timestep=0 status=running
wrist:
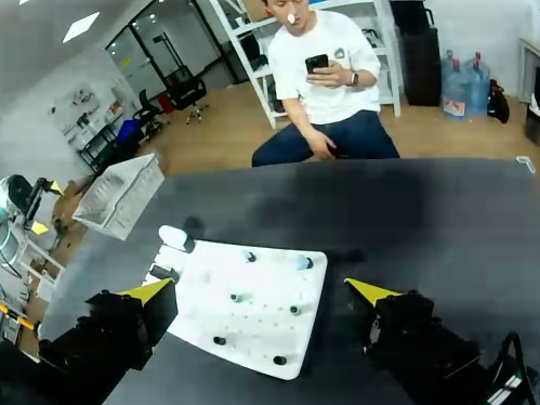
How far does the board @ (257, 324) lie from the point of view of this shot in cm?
24.3 cm or so.
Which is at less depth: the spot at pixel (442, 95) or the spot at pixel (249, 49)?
Pretty sure it's the spot at pixel (442, 95).
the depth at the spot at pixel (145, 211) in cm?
About 52.1 cm from the camera.
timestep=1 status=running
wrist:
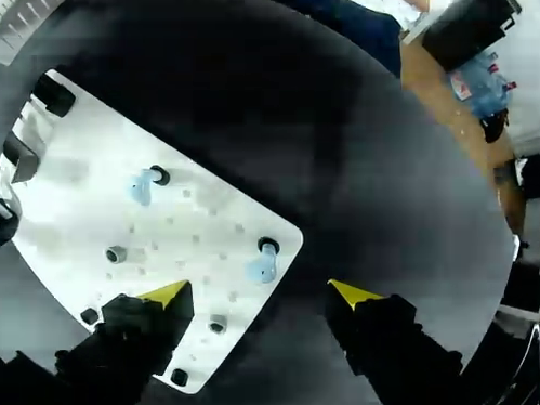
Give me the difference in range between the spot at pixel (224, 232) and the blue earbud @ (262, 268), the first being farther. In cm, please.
About 3.0 cm.
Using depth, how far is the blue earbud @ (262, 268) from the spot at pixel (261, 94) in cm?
They're about 12.2 cm apart.
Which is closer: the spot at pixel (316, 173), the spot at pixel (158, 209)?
That would be the spot at pixel (158, 209).
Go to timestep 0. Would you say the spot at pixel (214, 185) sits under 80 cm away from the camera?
Yes.
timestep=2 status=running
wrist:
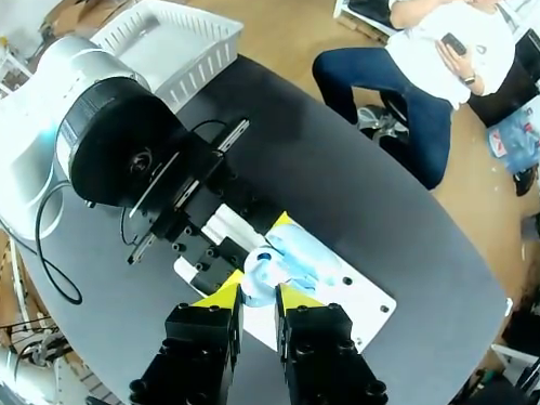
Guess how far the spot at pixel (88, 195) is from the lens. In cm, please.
That's 9.3 cm.
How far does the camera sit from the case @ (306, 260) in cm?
It's roughly 12.1 cm from the lens.
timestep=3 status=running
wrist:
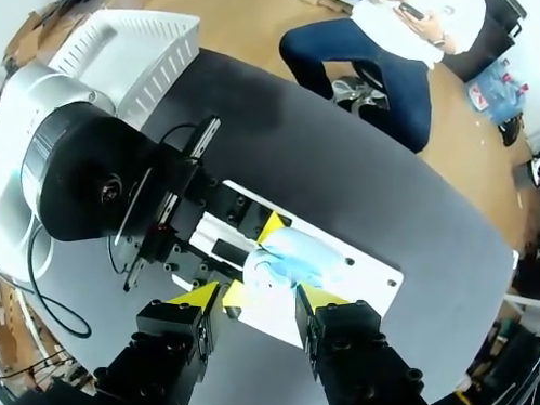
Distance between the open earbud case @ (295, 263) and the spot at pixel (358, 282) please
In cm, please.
Straight line: 21.6 cm.
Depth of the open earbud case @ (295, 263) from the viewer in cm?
The depth is 11.7 cm.
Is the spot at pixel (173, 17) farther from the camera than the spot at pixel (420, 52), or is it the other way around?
It would be the spot at pixel (420, 52).
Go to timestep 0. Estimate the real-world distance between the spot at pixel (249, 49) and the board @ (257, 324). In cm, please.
That's roughly 235.5 cm.
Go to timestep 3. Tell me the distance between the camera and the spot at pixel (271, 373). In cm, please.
27.4 cm, roughly.
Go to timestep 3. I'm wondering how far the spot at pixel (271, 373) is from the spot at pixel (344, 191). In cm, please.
It comes to 29.2 cm.
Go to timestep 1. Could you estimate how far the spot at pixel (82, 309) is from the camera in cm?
Maybe 11.7 cm.
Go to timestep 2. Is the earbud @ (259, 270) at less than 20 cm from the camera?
Yes.
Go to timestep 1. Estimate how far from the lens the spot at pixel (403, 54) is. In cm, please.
It's 110.7 cm away.
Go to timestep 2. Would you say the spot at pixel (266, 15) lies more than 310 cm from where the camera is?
No.
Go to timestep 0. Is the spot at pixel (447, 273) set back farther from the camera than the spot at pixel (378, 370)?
Yes.
